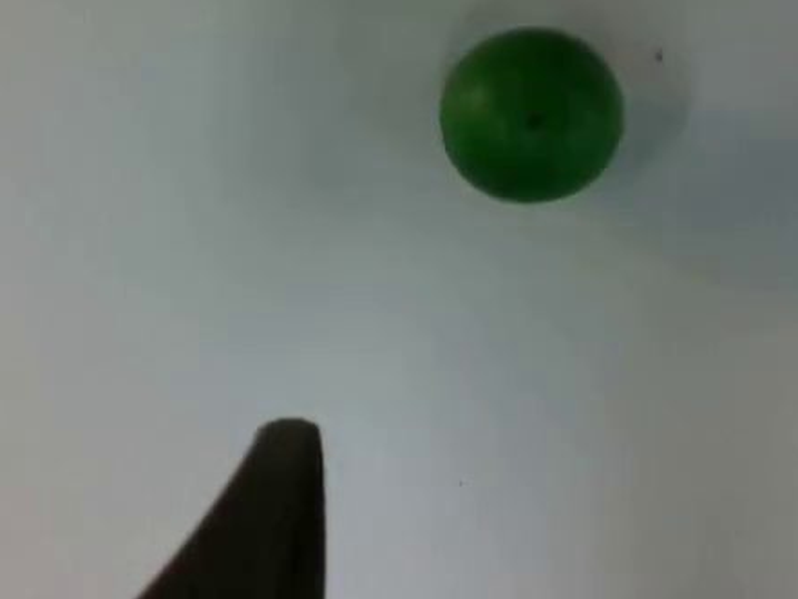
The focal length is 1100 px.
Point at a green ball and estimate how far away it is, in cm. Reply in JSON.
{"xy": [531, 104], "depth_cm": 24.9}
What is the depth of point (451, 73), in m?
0.289
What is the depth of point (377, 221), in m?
0.293
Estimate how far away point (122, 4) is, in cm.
29.3
